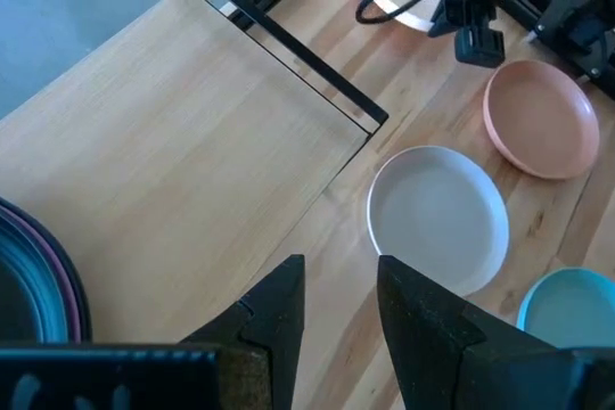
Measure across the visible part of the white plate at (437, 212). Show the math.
True size ≈ 18.6 cm
Opposite edges: (375, 181), (506, 248)
Apparent size = sqrt((506 - 375)^2 + (248 - 181)^2) = 147 px
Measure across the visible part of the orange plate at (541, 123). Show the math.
True size ≈ 19.6 cm
Opposite edges: (494, 74), (588, 168)
Apparent size = sqrt((588 - 494)^2 + (168 - 74)^2) = 133 px
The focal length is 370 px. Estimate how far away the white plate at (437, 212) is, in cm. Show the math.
Depth = focal length * true size / apparent size = 370 * 18.6 / 147 = 46.8 cm
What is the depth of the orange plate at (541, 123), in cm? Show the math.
Depth = focal length * true size / apparent size = 370 * 19.6 / 133 = 54.5 cm
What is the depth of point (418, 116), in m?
0.50
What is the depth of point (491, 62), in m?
0.40
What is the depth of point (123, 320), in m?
0.23
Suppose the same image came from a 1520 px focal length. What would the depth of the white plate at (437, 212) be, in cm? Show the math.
Depth = focal length * true size / apparent size = 1520 * 18.6 / 147 = 192.3 cm
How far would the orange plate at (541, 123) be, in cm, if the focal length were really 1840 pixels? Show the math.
Depth = focal length * true size / apparent size = 1840 * 19.6 / 133 = 271.2 cm
